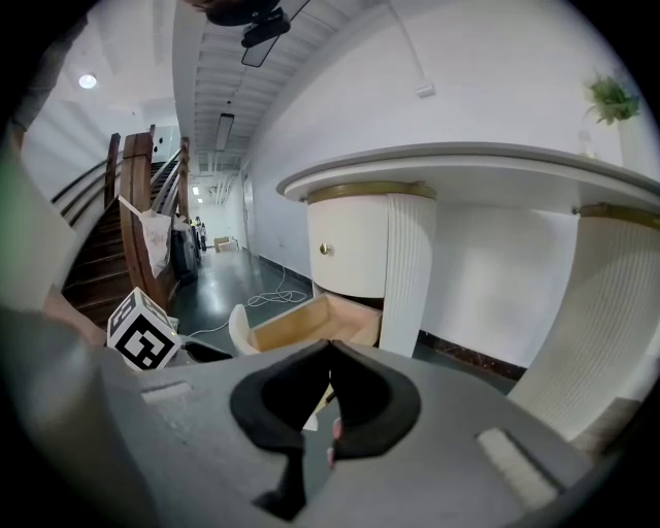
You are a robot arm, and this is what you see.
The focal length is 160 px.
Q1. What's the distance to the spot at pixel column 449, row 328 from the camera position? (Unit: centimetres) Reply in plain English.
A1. That's 65.5 centimetres.

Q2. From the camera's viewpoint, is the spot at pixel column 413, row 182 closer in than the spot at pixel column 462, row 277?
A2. yes

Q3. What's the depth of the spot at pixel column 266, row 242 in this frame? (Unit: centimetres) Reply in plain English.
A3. It's roughly 249.9 centimetres from the lens.

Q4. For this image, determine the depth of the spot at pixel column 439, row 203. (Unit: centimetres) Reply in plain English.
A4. It's roughly 58.8 centimetres from the lens.

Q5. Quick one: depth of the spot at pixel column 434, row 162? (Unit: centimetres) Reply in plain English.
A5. Looks like 17.4 centimetres.

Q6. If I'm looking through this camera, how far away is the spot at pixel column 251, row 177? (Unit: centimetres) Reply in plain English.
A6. The camera is 270.5 centimetres from the spot at pixel column 251, row 177.

